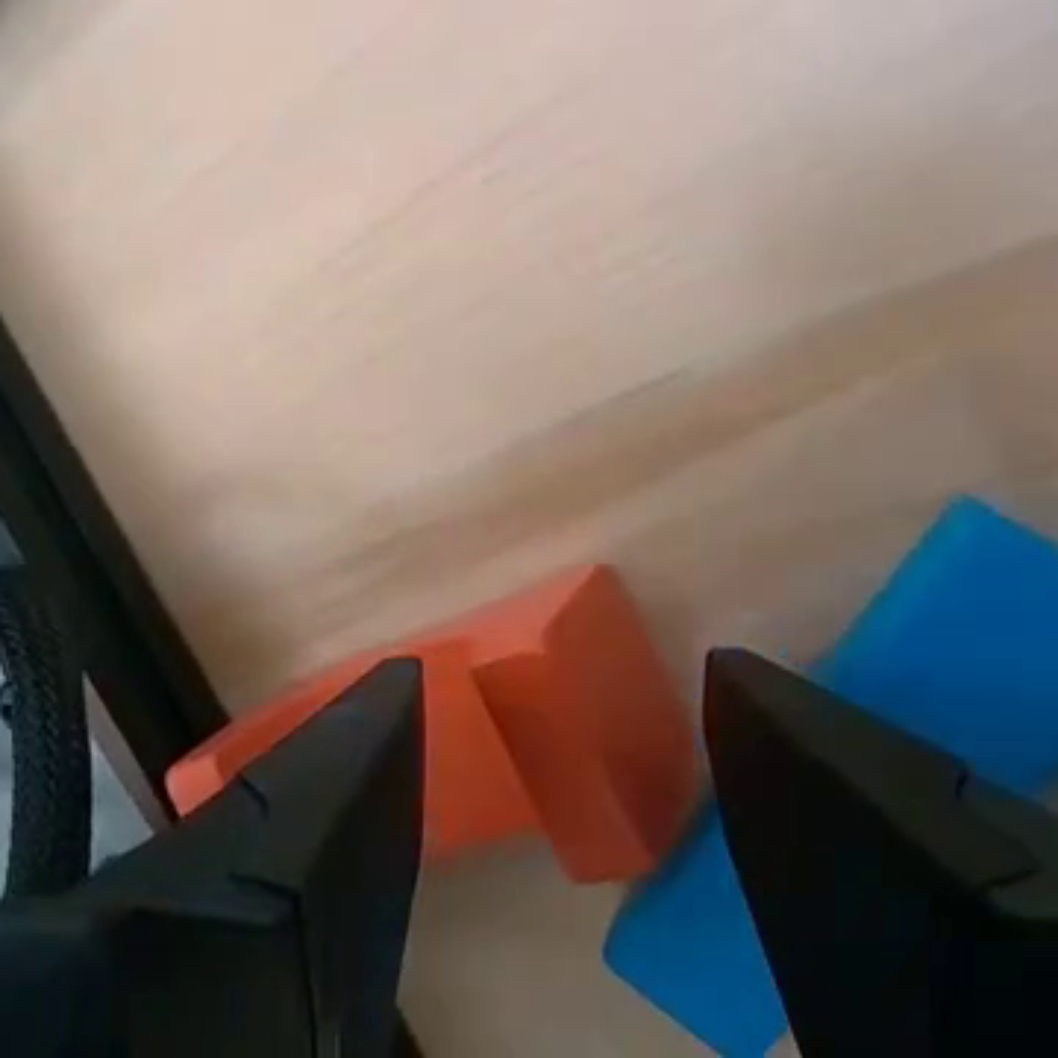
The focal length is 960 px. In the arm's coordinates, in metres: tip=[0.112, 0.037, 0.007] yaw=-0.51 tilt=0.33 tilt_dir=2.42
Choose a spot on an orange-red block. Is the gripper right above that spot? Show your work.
Orange-red block: pixel (518, 733)
Where the gripper would land: (554, 704)
Gap right in the image ≈ -0.002 m
Gap up in the image ≈ 0.000 m
Image right, in the arm's axes = (cos(yaw), sin(yaw)) = (cos(-0.51), sin(-0.51)) = (0.873, -0.488)
Image up, in the arm's axes = (-sin(yaw), cos(yaw)) = (0.488, 0.873)
Move = gap right × image right + gap up × image up = -0.002 × (0.873, -0.488) + 0.000 × (0.488, 0.873) = (-0.002, 0.001) m
Target = tip + move = (0.112, 0.037) + (-0.002, 0.001) = (0.110, 0.038) m
Distance to move = √((-0.002)² + 0.001²) = 0.002 m
Lined up (within 0.02 m)? 0.002 < 0.02, so yes
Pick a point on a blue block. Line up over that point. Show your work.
Blue block: pixel (977, 624)
Where the gripper would land: (554, 704)
Gap right in the image ≈ 0.042 m
Gap up in the image ≈ 0.014 m
Image right, in the arm's axes = (cos(yaw), sin(yaw)) = (cos(-0.51), sin(-0.51)) = (0.873, -0.488)
Image up, in the arm's axes = (-sin(yaw), cos(yaw)) = (0.488, 0.873)
Move = gap right × image right + gap up × image up = 0.042 × (0.873, -0.488) + 0.014 × (0.488, 0.873) = (0.043, -0.008) m
Target = tip + move = (0.112, 0.037) + (0.043, -0.008) = (0.155, 0.029) m
Distance to move = √(0.043² + (-0.008)²) = 0.044 m
Lined up already (within 0.02 m)? 0.044 ≥ 0.02, so no
